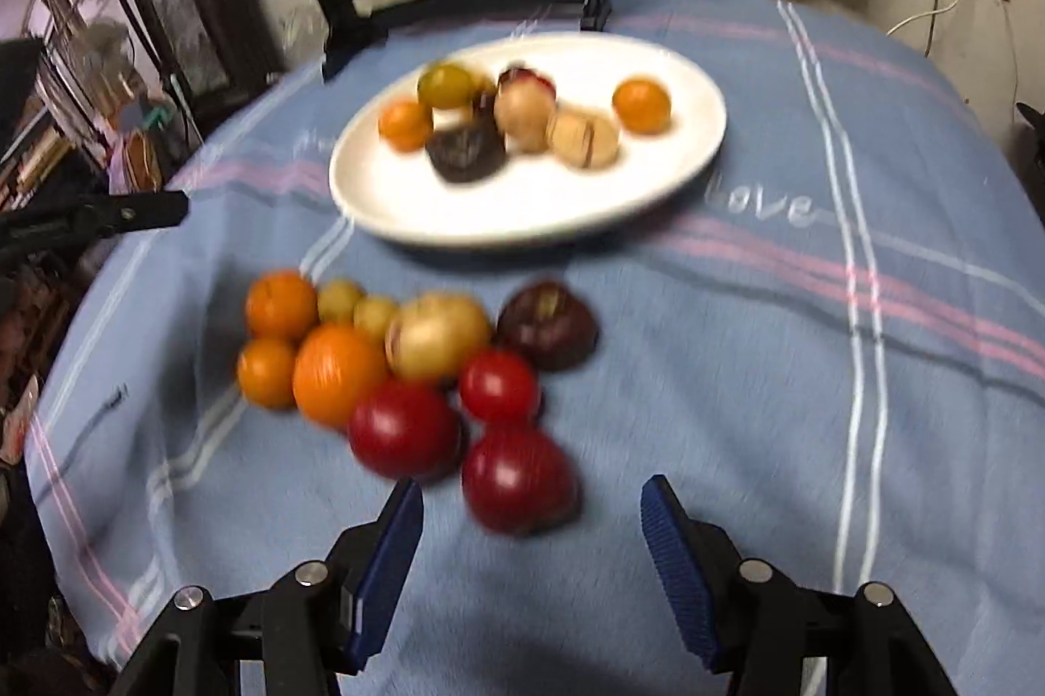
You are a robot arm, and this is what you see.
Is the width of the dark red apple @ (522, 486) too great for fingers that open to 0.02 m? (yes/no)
yes
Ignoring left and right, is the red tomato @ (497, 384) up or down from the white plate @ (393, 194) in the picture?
down
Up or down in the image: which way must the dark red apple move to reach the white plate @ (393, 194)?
up
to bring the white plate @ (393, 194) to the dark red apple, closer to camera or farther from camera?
closer
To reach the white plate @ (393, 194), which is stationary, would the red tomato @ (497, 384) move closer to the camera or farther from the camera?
farther
